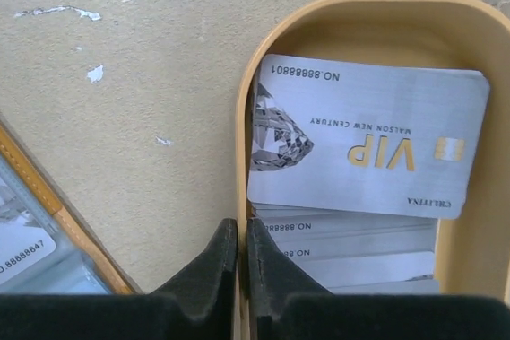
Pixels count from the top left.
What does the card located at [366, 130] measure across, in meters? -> 0.05
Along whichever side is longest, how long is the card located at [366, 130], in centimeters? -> 8
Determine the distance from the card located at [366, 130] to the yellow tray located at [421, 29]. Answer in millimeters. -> 45
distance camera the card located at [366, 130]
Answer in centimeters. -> 14
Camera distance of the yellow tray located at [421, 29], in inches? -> 6
